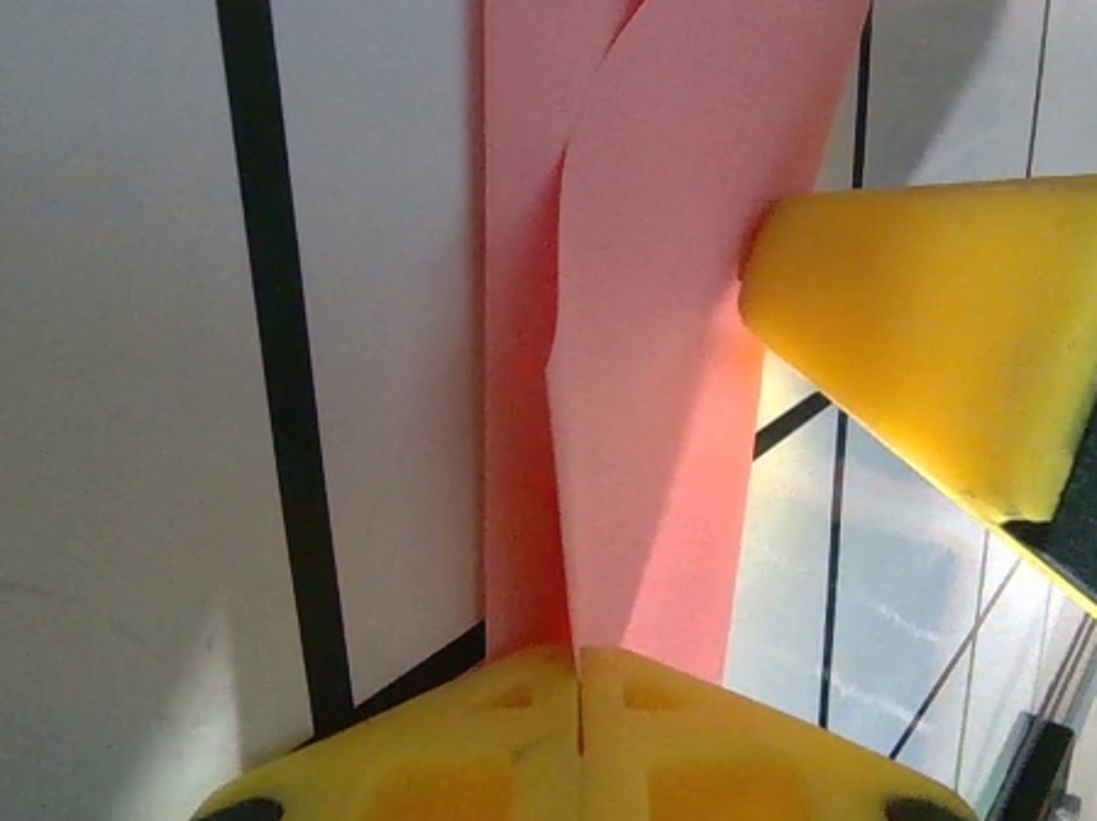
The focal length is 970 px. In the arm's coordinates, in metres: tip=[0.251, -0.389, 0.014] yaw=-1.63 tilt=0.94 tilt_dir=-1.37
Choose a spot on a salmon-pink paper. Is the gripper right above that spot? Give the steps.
Salmon-pink paper: pixel (656, 194)
Going straight down, the gripper lands at: (524, 677)
Gap right in the picture ≈ 0.017 m
Gap up in the picture ≈ 0.047 m
Picture right, in the arm's axes = (cos(yaw), sin(yaw)) = (cos(-1.63), sin(-1.63)) = (-0.059, -0.998)
Picture up, in the arm's axes = (-sin(yaw), cos(yaw)) = (0.998, -0.059)
Move = gap right × picture right + gap up × picture up = 0.017 × (-0.059, -0.998) + 0.047 × (0.998, -0.059) = (0.046, -0.020) m
Goal = tip + move = (0.251, -0.389) + (0.046, -0.020) = (0.297, -0.409) m
Length of the move = √(0.046² + (-0.020)²) = 0.050 m
Lined up (within 0.02 m)? 0.050 ≥ 0.02, so no
